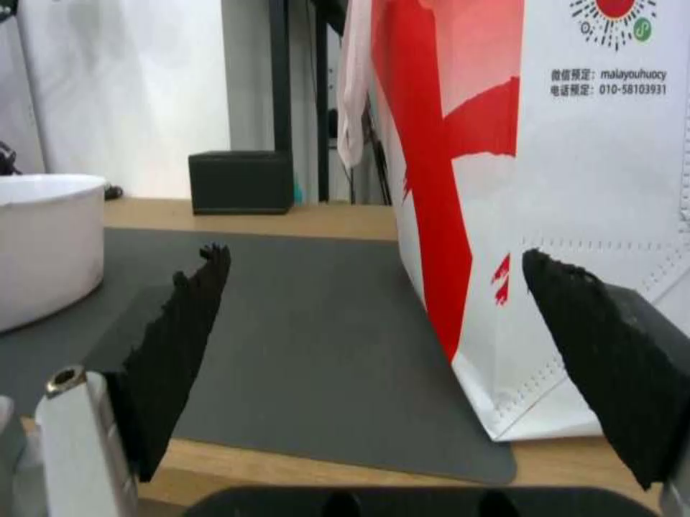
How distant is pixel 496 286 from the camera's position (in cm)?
20.6

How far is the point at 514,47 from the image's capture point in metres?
0.185

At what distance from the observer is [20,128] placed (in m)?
0.909

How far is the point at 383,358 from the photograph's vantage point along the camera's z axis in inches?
11.93

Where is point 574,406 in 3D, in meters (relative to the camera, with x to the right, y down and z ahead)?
(0.135, 0.067, 0.206)

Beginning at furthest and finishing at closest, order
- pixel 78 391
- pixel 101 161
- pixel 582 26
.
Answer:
1. pixel 101 161
2. pixel 582 26
3. pixel 78 391

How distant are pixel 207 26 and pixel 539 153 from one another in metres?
0.843

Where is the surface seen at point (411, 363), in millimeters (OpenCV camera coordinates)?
(55, 67, 294)

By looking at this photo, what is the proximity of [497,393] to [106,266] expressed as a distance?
51.4 centimetres

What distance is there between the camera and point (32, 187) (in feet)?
1.529

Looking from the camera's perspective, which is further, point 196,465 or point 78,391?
point 196,465

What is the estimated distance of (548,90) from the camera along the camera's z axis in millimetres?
187

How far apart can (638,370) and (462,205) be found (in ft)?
0.455

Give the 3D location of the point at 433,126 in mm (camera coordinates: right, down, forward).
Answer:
(54, -60, 217)

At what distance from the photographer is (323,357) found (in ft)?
0.996

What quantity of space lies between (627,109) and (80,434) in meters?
0.247

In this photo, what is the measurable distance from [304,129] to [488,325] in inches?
51.22

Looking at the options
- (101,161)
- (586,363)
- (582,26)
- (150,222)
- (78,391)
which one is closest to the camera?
(78,391)

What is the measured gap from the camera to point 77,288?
15.06 inches

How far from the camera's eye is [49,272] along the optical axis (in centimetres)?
34.6

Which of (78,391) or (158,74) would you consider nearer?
(78,391)

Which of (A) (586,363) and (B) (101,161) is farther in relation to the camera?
(B) (101,161)
